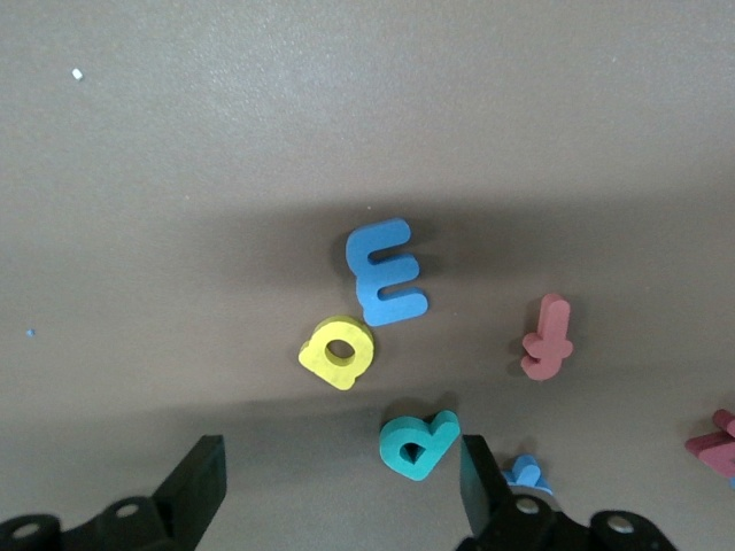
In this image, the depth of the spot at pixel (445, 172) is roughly 6.2 inches.
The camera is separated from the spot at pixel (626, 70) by 5.9 inches.
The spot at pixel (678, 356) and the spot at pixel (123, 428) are 9.0 inches apart.
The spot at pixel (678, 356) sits 7.1 inches from the camera.
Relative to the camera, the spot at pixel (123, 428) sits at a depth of 7.0 inches.
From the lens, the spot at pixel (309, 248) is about 6.4 inches away.
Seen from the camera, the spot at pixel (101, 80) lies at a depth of 5.7 inches.
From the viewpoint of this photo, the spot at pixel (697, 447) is 7.5 inches away.
